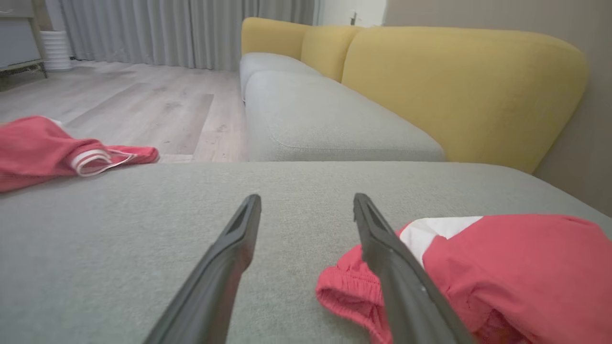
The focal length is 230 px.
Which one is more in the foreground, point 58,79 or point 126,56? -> point 58,79
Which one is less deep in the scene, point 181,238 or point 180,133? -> point 181,238
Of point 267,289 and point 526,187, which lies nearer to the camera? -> point 267,289
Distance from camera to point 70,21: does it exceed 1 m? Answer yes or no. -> Yes
